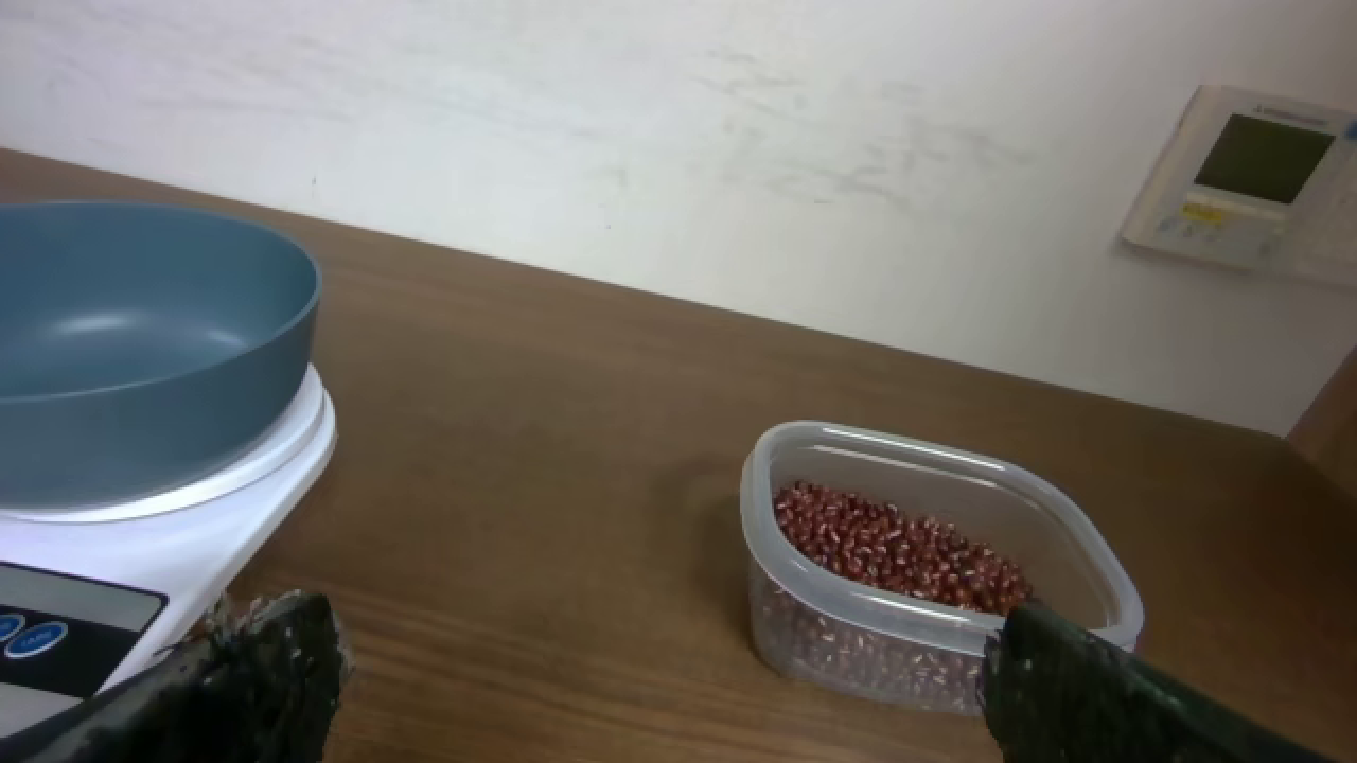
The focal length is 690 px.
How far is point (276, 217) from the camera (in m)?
0.604
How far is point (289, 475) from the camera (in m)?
0.306
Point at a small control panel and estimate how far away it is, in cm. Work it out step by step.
Pixel: (1252, 170)
Edges: (1237, 265), (1274, 97)
Size in the image = sqrt((1274 - 1237)**2 + (265 - 97)**2) = 172 px
Physical size ~ 12.9 cm
Distance = focal length * physical size / size in the image = 690 * 12.9 / 172 = 51.8 cm
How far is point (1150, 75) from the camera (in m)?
0.509
